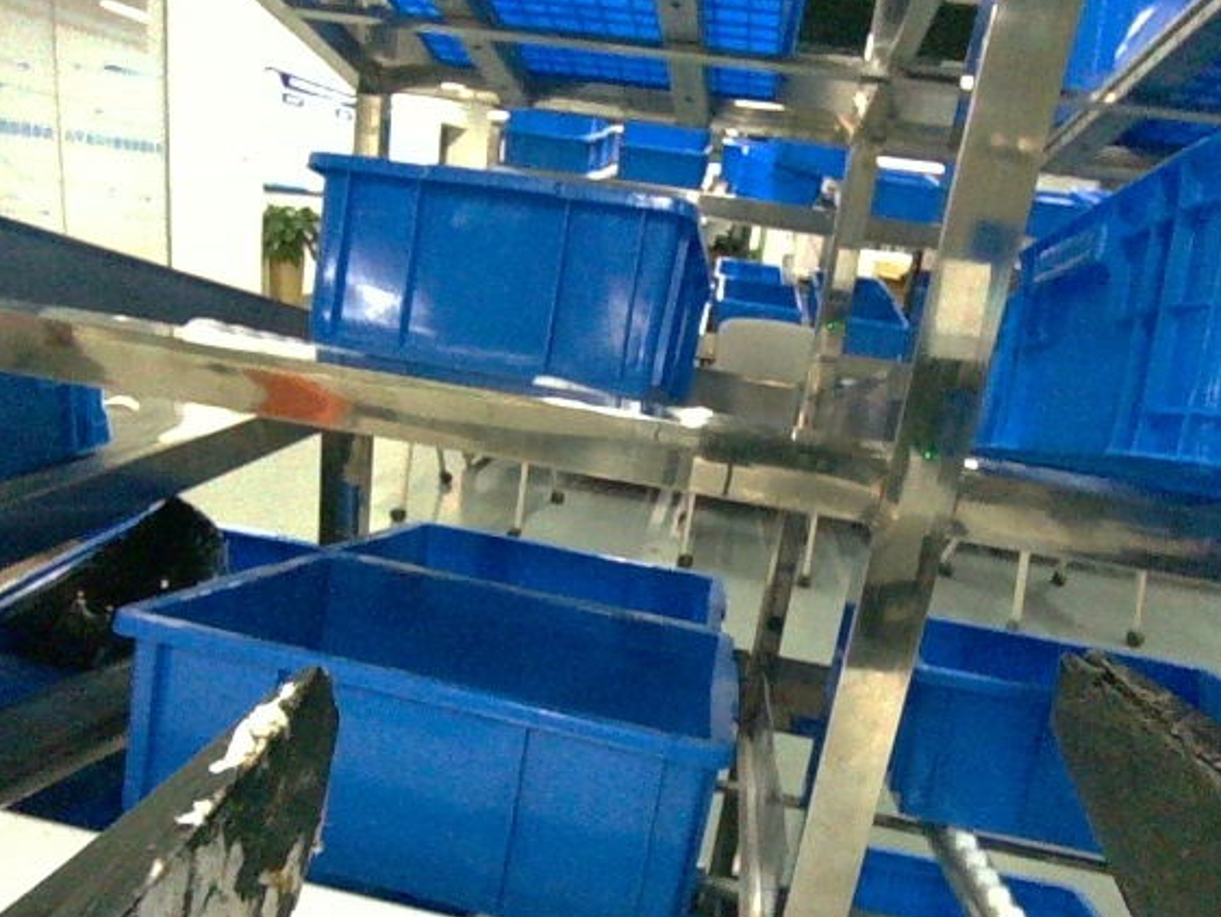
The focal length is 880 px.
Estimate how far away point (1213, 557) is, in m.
0.449
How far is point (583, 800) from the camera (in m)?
0.616
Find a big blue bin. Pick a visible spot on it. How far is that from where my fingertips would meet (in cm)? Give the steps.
Where the fingertips would meet: pixel (705, 689), depth ≈ 10.0 cm
Big blue bin: pixel (533, 742), depth ≈ 61.5 cm
Ahead = object depth - fingertip depth = 61.5 - 10.0 = 51.5 cm
Right of the fingertips ≈ -7.6 cm
Down from the fingertips ≈ 15.4 cm
Straight-line distance = √(ahead² + right² + down²) = √(51.5² + (-7.6)² + 15.4²) = 54.3 cm
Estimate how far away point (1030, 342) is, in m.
0.653
